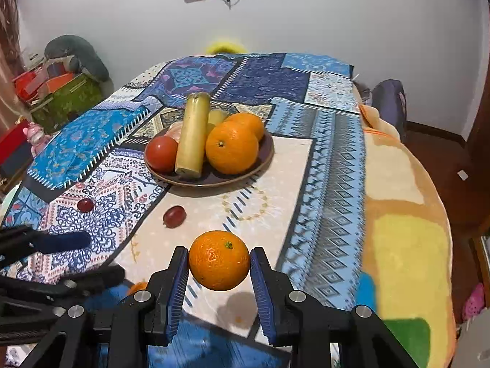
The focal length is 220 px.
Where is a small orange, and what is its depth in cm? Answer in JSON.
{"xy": [219, 259], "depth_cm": 10.9}
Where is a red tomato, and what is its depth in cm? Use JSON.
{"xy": [161, 153], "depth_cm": 27.4}
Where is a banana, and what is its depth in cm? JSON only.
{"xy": [193, 137], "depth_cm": 26.6}
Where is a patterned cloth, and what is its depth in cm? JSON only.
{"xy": [317, 191], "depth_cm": 25.6}
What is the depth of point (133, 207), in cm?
28.6
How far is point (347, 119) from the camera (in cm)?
35.3
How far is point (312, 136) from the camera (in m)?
0.330
